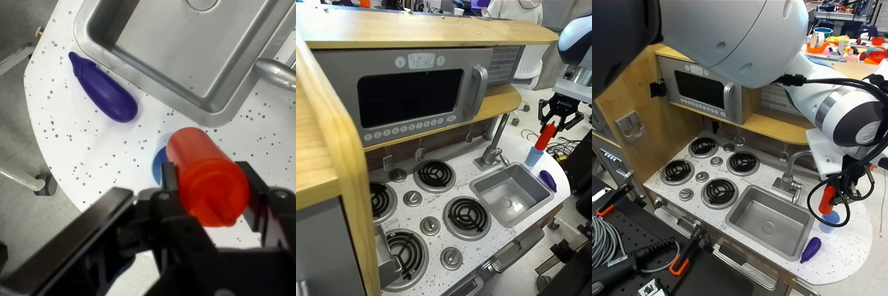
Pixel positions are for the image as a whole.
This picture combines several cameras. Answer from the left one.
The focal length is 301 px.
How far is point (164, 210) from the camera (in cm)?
11.2
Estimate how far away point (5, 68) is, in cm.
71.2
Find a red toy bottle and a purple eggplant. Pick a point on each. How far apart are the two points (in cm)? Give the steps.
Red toy bottle: pixel (208, 180), depth ≈ 14.0 cm
Purple eggplant: pixel (107, 92), depth ≈ 28.5 cm
Gap in the image plane ≈ 9.7 cm
Depth gap = 28.5 - 14.0 = 14.5 cm
Total distance = √(gap in the image plane² + depth gap²) = √(9.7² + 14.5²) = 17.4 cm
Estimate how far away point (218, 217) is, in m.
0.142
